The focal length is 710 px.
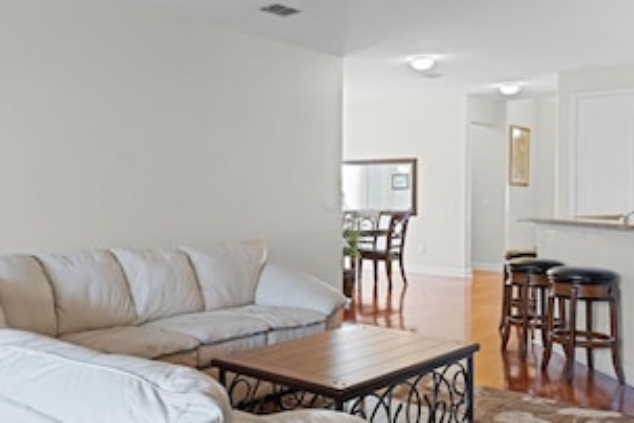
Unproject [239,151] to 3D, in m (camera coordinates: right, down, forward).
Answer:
(-0.70, -0.53, 6.27)

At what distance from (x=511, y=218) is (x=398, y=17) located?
5.99 meters

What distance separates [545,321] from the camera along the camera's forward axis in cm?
526

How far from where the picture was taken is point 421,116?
10.6 m

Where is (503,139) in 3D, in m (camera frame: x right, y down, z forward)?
(2.72, -1.09, 11.14)

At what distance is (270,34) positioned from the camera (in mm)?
6377

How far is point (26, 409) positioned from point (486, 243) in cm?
1014

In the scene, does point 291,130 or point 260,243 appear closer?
point 260,243

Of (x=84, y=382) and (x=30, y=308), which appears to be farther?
(x=30, y=308)

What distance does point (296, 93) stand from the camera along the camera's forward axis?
6.89m

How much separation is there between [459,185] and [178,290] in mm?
6464

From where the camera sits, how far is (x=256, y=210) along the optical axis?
6.45 meters

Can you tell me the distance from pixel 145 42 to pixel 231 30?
1011 mm

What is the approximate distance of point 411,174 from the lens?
10673 mm

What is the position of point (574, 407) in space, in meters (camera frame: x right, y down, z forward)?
(1.44, 1.11, 4.33)

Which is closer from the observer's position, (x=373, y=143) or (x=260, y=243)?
(x=260, y=243)

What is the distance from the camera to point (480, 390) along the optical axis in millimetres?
4558

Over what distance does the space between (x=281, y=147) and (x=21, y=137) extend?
2.79 m

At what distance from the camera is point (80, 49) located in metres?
4.84

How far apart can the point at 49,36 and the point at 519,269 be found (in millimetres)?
3753

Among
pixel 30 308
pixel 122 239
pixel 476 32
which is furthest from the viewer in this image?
pixel 476 32

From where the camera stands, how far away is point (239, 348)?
161 inches

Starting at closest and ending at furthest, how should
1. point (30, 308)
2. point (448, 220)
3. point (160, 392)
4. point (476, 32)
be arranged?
point (160, 392), point (30, 308), point (476, 32), point (448, 220)
